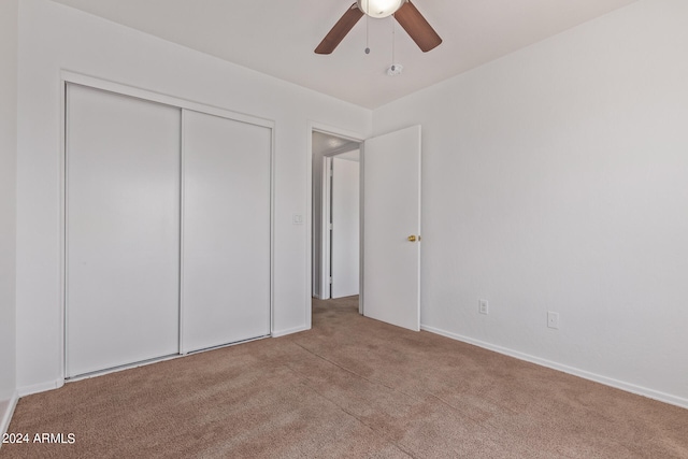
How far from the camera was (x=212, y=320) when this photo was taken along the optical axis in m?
2.82

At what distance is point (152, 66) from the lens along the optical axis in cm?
247

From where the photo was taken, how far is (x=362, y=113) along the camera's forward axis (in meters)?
3.89

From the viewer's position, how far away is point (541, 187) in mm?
2525

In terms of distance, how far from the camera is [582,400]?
1.99m

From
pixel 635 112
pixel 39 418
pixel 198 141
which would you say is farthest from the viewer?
pixel 198 141

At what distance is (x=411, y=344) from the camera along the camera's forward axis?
9.66 ft

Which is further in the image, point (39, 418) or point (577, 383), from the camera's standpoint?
point (577, 383)

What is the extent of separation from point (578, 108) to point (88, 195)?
3.49 m

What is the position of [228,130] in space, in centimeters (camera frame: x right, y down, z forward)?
(-102, -87, 289)

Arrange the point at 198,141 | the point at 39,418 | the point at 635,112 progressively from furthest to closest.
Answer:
the point at 198,141
the point at 635,112
the point at 39,418

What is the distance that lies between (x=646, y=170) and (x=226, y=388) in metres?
3.00

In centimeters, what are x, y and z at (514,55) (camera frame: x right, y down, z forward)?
(139, -142, 267)

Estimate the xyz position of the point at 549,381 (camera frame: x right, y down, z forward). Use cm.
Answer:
(141, 104, 225)

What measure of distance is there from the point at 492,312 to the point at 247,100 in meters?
2.87

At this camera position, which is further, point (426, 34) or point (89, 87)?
point (89, 87)

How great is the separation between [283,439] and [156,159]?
216 cm

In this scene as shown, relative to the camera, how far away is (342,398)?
2.00m

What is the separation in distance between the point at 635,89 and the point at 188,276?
11.3ft

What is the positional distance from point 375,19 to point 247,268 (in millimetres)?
2238

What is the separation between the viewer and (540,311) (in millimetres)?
2541

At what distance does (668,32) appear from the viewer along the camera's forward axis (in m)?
1.98

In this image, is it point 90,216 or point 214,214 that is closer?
point 90,216
